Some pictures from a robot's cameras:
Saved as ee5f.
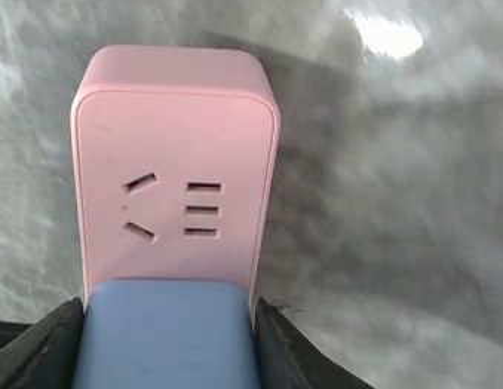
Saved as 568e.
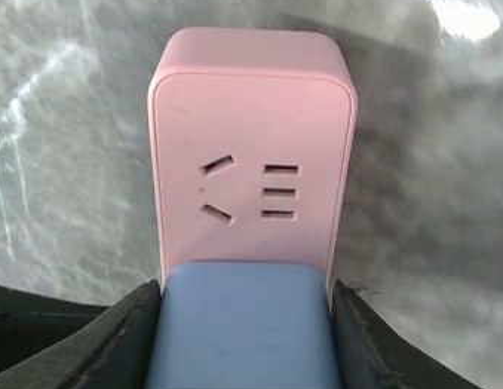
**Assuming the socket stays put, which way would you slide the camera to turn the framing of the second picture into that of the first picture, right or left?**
right

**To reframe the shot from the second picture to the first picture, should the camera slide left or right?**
right

